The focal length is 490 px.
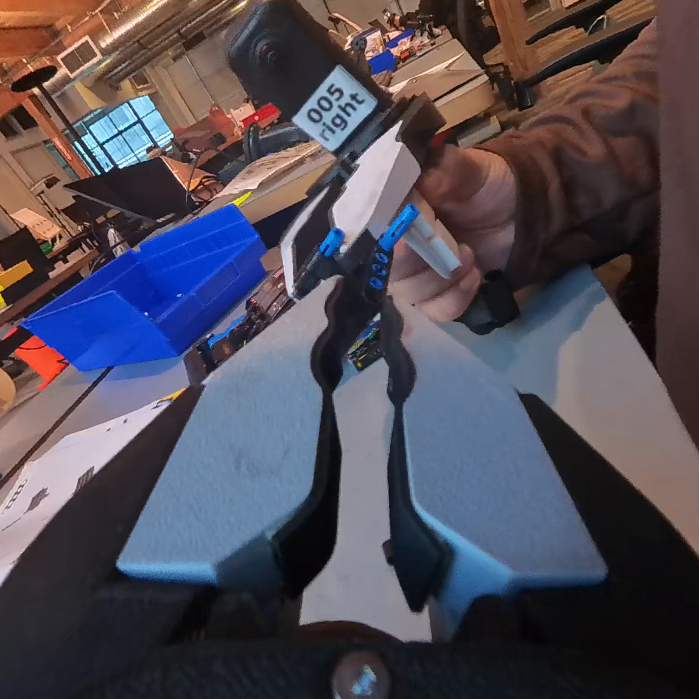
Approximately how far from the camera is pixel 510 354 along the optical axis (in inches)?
11.25

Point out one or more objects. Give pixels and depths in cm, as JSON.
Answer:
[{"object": "blue bin", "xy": [156, 295], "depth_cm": 85.0}]

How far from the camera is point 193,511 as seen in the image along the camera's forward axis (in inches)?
2.87

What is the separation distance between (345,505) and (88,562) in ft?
0.640

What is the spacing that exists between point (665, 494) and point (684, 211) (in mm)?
106

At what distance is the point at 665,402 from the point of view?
207mm

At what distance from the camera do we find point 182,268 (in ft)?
2.588

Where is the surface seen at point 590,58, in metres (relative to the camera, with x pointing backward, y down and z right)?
(-0.823, -0.505, 0.418)

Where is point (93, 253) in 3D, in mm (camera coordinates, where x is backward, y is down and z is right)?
(-2312, -449, -1179)

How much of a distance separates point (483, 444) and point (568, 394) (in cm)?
17.6

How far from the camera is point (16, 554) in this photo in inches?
12.29

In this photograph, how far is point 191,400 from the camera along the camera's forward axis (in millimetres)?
93

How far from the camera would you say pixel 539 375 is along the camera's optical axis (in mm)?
258

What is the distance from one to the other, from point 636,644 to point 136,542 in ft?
0.210

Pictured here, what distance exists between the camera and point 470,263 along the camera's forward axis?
0.829 feet
